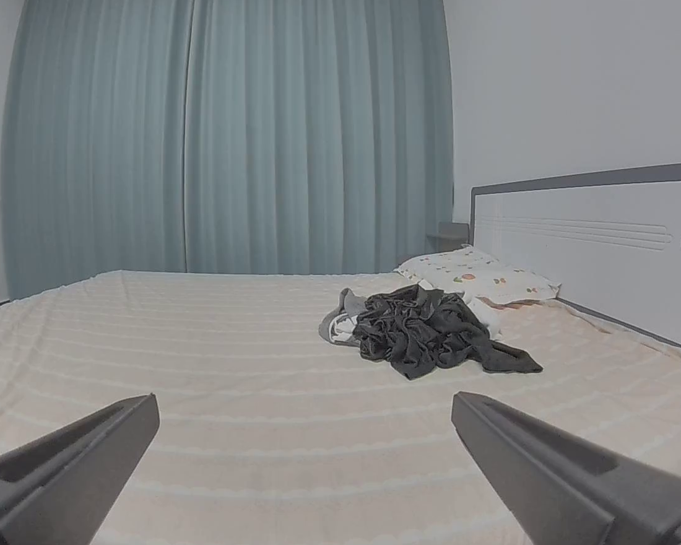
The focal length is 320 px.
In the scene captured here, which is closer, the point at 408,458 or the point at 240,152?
the point at 408,458

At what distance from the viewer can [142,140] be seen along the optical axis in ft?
5.633

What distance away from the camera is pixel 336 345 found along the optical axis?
783mm

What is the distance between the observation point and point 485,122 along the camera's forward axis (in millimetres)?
1518

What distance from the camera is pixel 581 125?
2.941 ft

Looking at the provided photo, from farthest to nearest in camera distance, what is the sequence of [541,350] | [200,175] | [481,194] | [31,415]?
1. [200,175]
2. [481,194]
3. [541,350]
4. [31,415]

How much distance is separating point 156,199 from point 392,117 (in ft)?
5.230

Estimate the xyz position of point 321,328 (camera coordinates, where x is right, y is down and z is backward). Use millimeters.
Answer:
(-48, 146, -835)

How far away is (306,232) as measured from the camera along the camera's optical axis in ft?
6.361

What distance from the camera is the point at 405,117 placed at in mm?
1886

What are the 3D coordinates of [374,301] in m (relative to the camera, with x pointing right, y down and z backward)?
(0.087, 0.074, -0.824)

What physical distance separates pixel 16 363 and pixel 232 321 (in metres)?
0.582

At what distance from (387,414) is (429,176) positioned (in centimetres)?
177.5

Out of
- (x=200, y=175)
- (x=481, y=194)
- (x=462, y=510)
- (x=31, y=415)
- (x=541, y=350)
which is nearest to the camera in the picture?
(x=462, y=510)

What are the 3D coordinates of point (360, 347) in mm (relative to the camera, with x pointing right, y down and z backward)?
(47, 170, -732)

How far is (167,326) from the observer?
0.831 m

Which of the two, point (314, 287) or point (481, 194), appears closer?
point (314, 287)

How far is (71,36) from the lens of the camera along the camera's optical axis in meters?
1.480

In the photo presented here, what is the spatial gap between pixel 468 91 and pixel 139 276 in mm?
2096

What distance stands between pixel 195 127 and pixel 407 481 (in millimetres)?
2051

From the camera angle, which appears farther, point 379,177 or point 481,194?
point 379,177

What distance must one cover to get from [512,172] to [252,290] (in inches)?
49.76

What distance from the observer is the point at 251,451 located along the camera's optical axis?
0.409 m
